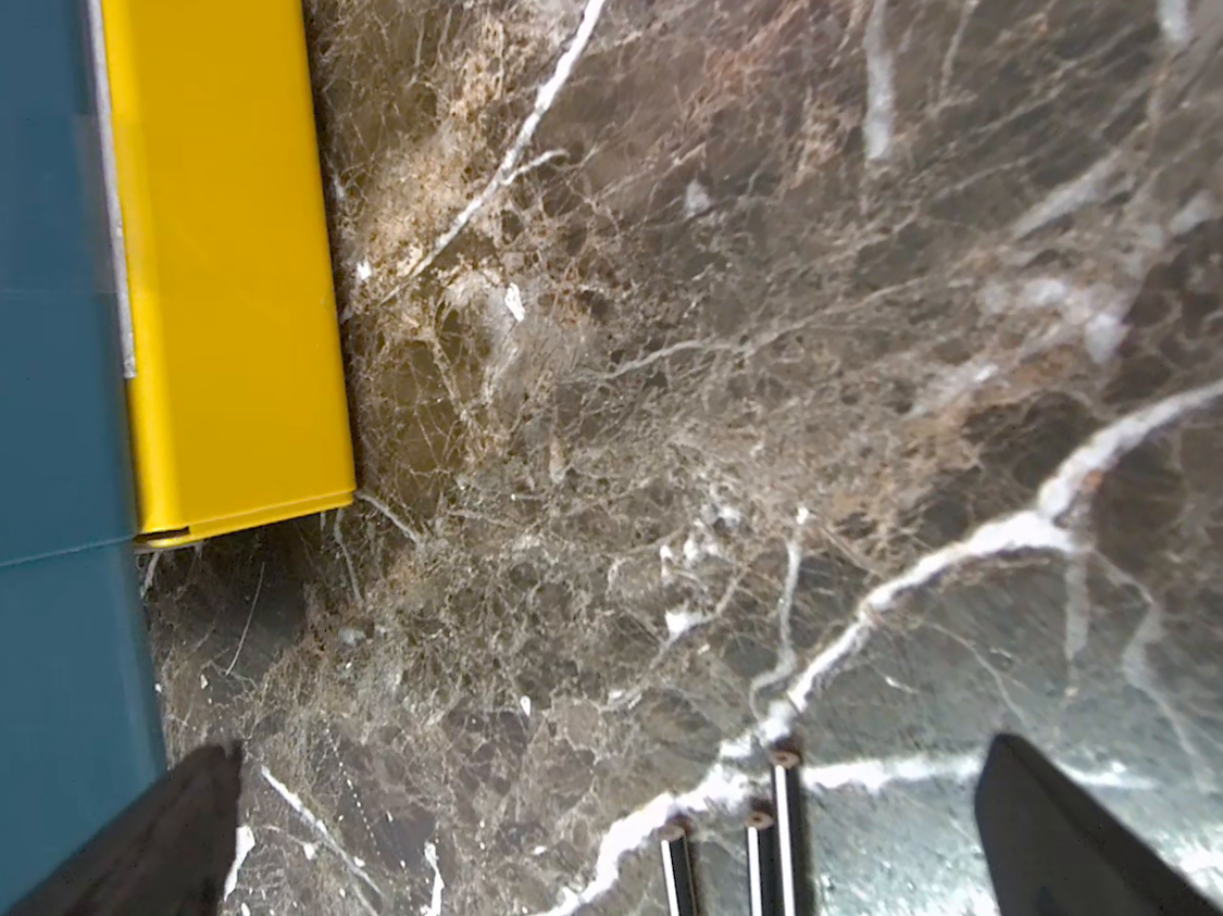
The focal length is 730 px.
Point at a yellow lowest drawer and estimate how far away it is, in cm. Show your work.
Pixel: (198, 40)
Edge pixels: (120, 194), (318, 174)
Size in the image = √((318 − 120)² + (194 − 174)²) = 199 px
Physical size ≈ 6.7 cm
Depth = focal length × physical size / size in the image = 730 × 6.7 / 199 = 24.6 cm
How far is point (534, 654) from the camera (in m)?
0.230
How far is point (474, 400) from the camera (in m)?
0.241
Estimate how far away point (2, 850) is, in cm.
17.8
